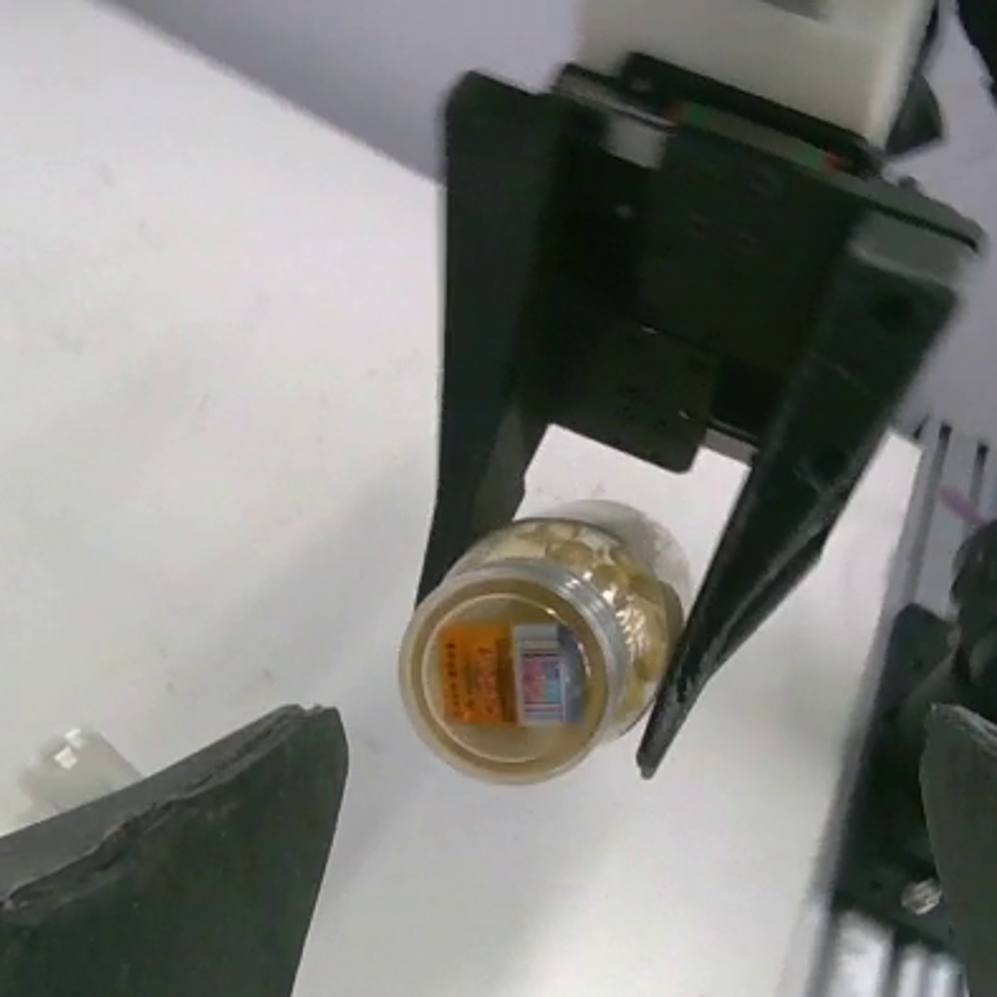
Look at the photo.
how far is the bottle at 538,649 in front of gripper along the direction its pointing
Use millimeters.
22 millimeters
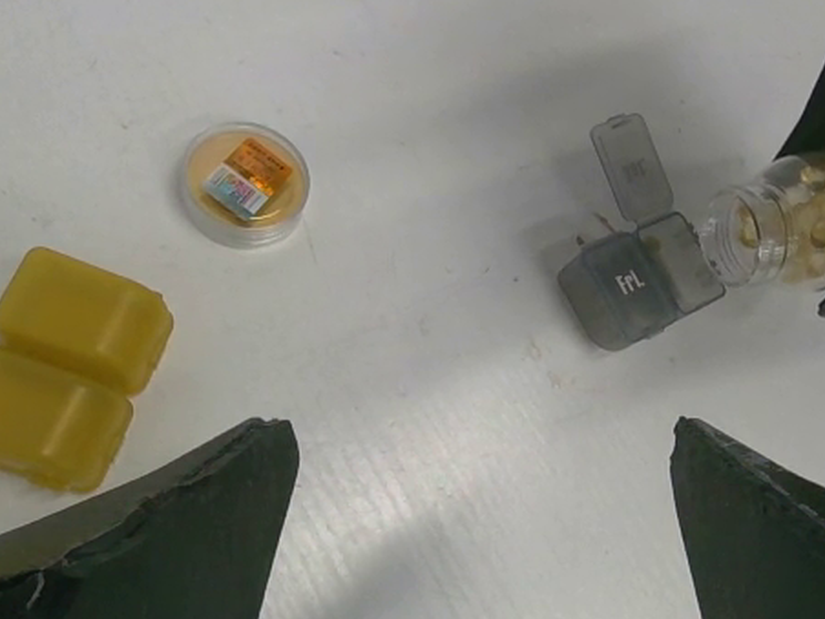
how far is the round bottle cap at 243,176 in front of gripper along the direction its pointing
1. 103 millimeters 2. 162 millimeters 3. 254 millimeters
1. 103 millimeters
